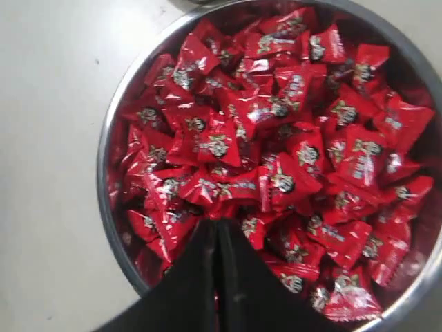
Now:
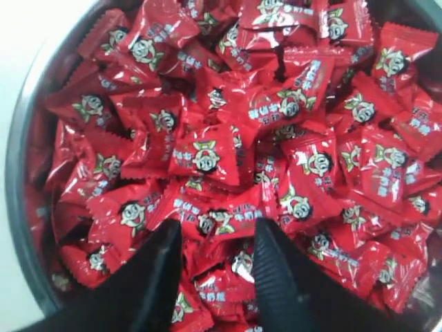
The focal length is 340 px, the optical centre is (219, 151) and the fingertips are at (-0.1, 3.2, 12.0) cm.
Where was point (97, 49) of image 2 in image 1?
[155, 79]
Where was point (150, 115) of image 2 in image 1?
[185, 119]
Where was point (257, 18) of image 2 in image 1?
[258, 50]
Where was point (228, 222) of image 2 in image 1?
[227, 188]
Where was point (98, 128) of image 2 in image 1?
[152, 129]
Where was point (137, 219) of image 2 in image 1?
[173, 189]
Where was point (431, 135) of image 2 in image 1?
[403, 129]
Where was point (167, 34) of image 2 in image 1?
[196, 66]
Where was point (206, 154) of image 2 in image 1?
[218, 144]
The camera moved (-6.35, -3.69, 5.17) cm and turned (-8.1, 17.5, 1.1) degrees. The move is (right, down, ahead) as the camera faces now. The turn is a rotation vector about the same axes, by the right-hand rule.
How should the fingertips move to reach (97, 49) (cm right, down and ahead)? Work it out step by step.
Same point in image 1: (155, 79)
Lens distortion: small
Corrected for the turn = (155, 79) rotated by (8.1, -17.5, -1.1) degrees = (29, 17)
Disparity in x = 29 − 97 = -68 px
Pixels from centre = 29 − 219 = -190 px
Depth = (focal length × move right − pixels from centre × move ahead) ÷ disparity = (340 × (-6.35) − (-190) × 5.17) ÷ (-68) = (-2159 − (-982.3)) ÷ (-68) = -1176.7 ÷ (-68) = 17.3 cm
Right of the camera = (x − centre x) × depth ÷ focal length = (97 − 219) × 17.3 ÷ 340 = -6.2 cm
Down from the camera = (y − centre y) × depth ÷ focal length = (49 − 151) × 17.3 ÷ 340 = -5.2 cm
Offset = (right, down, depth) − fingertips = (-6.2, -5.2, 17.3) − (-0.1, 3.2, 12.0) = (-6.1, -8.4, 5.3) cm
If I closed now, would that point be between the fingertips? no
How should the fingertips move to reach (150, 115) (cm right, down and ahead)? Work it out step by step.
Same point in image 1: (185, 119)
Lens distortion: small
Corrected for the turn = (185, 119) rotated by (8.1, -17.5, -1.1) degrees = (69, 66)
Disparity in x = 69 − 150 = -81 px
Pixels from centre = 69 − 219 = -150 px
Depth = (focal length × move right − pixels from centre × move ahead) ÷ disparity = (340 × (-6.35) − (-150) × 5.17) ÷ (-81) = (-2159 − (-775.5)) ÷ (-81) = -1383.5 ÷ (-81) = 17.1 cm
Right of the camera = (x − centre x) × depth ÷ focal length = (150 − 219) × 17.1 ÷ 340 = -3.5 cm
Down from the camera = (y − centre y) × depth ÷ focal length = (115 − 151) × 17.1 ÷ 340 = -1.8 cm
Offset = (right, down, depth) − fingertips = (-3.5, -1.8, 17.1) − (-0.1, 3.2, 12.0) = (-3.4, -5.0, 5.1) cm
If I closed now, would that point be between the fingertips? no
